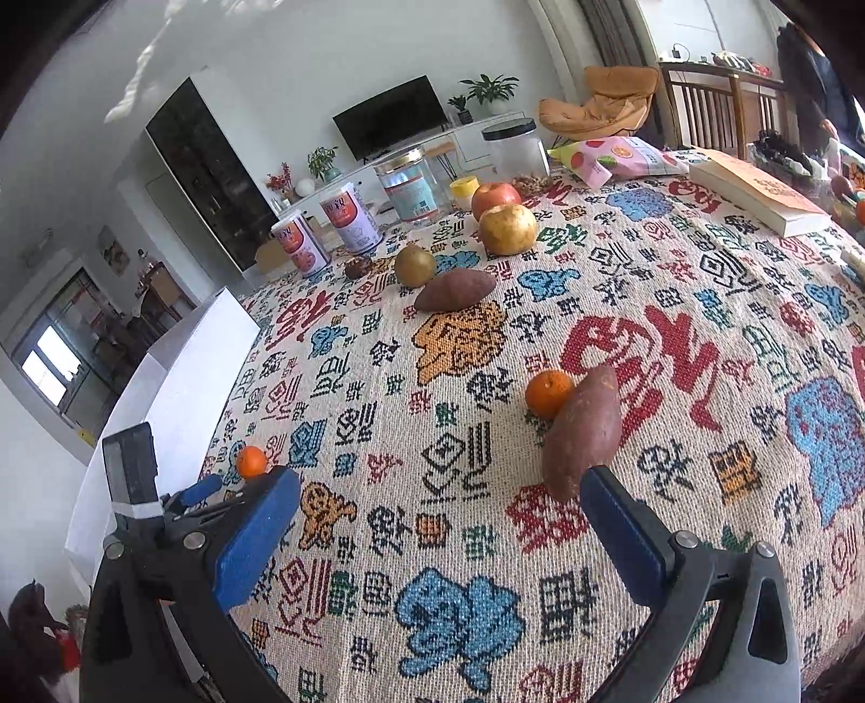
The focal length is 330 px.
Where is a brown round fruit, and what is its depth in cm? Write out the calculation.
Position in the image: (414, 265)
Edge pixels: (399, 282), (429, 252)
Span in pixels = √((429 − 399)² + (282 − 252)²) = 42 px
Actual span ≈ 4.8 cm
Distance from the camera = focal length × actual span ÷ span in pixels = 330 × 4.8 ÷ 42 = 37.7 cm
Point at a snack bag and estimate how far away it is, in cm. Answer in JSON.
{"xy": [621, 157], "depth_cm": 34.9}
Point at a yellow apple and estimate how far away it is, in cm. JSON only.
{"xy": [508, 229], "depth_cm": 31.4}
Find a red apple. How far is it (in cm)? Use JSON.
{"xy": [495, 197], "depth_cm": 36.7}
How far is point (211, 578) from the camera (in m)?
0.051
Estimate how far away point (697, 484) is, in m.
0.134
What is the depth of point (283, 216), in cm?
264.4
